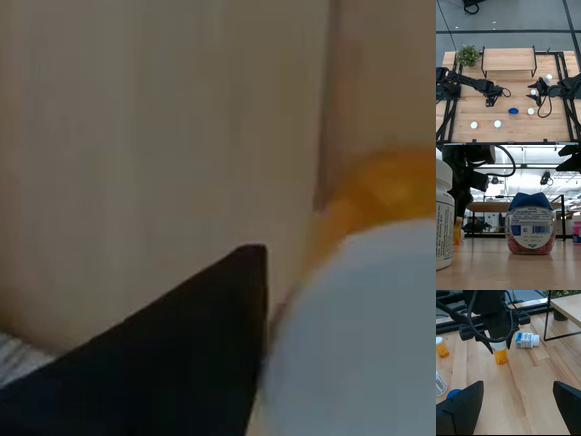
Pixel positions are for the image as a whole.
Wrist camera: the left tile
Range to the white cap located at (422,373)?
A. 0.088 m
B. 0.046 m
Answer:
A. 0.088 m
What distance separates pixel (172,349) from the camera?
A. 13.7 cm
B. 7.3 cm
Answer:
B. 7.3 cm
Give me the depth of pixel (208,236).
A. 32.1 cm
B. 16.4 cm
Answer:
B. 16.4 cm
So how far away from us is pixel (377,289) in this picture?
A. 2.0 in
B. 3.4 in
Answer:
B. 3.4 in
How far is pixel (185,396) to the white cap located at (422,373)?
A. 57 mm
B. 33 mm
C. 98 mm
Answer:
B. 33 mm
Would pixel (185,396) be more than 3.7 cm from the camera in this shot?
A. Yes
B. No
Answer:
A. Yes
